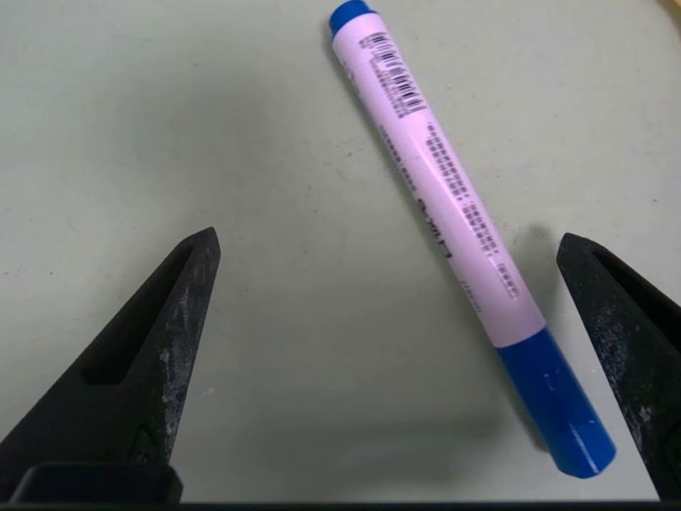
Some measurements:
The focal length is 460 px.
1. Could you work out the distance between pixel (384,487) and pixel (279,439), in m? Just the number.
0.034
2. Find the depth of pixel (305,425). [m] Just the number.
0.138
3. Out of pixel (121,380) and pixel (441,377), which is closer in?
pixel (121,380)
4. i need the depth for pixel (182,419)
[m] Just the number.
0.141
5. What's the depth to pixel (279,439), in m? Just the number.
0.138
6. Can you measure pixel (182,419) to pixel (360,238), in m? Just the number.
0.078
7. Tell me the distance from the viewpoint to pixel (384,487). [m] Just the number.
0.134
